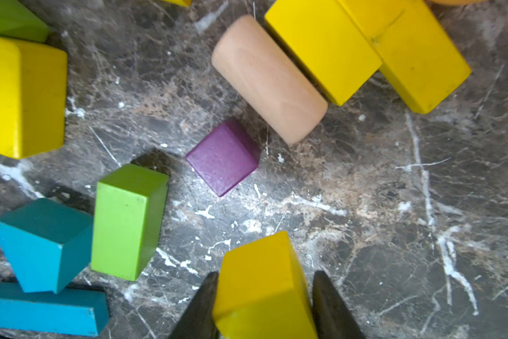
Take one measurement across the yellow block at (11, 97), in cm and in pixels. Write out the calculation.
Actual size ≈ 5.9 cm
Edges: (8, 156), (14, 39)
Size in pixels = √((14 - 8)² + (156 - 39)²) = 117 px
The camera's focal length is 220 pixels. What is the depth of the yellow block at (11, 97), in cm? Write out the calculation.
Depth = focal length · actual size / size in pixels = 220 · 5.9 / 117 = 11.1 cm
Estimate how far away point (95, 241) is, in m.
0.135
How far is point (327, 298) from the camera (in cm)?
7.7
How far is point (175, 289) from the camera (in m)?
0.182
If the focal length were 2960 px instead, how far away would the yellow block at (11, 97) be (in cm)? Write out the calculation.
Depth = focal length · actual size / size in pixels = 2960 · 5.9 / 117 = 149.3 cm
